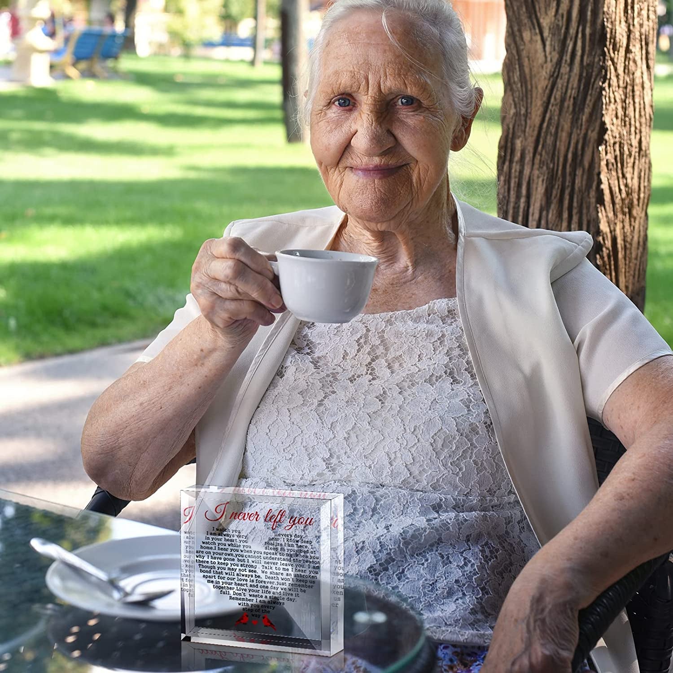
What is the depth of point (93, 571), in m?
1.470
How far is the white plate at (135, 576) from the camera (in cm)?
146.0
